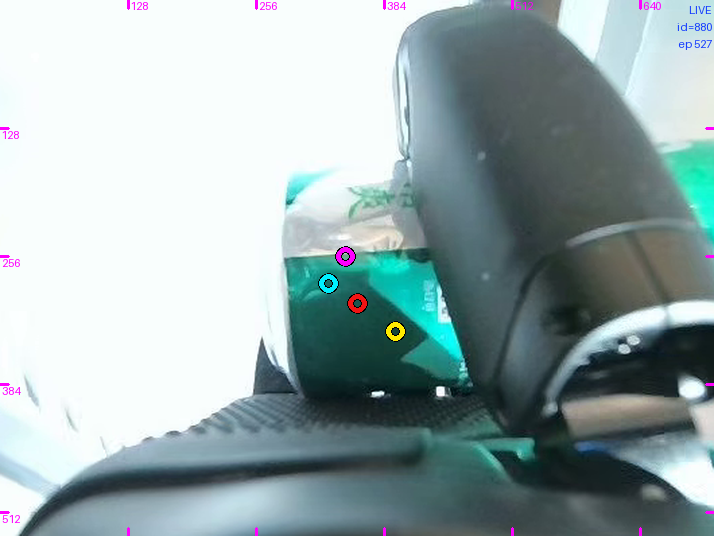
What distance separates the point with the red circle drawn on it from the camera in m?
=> 0.073 m.
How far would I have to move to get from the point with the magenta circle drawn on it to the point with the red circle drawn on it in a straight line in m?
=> 0.009 m.
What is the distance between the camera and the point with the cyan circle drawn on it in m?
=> 0.072 m.
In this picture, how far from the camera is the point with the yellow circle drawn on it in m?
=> 0.074 m.
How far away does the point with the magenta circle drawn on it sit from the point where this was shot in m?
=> 0.072 m.
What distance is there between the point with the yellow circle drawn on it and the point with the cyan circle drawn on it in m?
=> 0.015 m.
